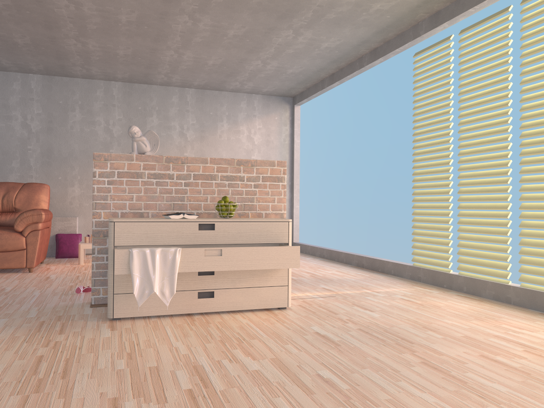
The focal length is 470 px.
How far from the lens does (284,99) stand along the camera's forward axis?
7572mm

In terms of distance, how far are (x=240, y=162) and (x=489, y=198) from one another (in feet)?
6.43

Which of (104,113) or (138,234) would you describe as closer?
(138,234)

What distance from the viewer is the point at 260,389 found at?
179 cm

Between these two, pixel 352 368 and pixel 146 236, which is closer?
pixel 352 368

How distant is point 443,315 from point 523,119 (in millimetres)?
1528

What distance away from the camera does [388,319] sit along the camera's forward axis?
2.94 meters

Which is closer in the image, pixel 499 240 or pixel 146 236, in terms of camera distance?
pixel 146 236

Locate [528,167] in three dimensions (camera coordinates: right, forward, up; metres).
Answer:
(1.83, 3.36, 0.26)

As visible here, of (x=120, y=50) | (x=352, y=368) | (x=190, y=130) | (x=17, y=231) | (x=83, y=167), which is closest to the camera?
(x=352, y=368)

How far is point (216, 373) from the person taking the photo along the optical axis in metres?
1.96

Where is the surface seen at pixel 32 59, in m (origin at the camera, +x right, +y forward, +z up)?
(-2.92, 5.74, 1.76)

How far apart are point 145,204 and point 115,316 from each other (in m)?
0.84

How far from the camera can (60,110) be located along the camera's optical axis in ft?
21.3

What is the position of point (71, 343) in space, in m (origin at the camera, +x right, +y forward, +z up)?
(-1.00, 2.36, -0.70)

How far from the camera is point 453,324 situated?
2817 mm

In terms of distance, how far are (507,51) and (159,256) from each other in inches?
115

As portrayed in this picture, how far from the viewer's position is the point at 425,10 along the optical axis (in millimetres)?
4220

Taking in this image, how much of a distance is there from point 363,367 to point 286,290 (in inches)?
46.4

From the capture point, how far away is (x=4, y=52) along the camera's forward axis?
5486 millimetres

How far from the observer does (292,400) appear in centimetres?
169

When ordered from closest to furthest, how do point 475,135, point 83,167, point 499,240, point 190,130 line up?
point 499,240, point 475,135, point 83,167, point 190,130

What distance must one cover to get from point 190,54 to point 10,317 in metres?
3.64
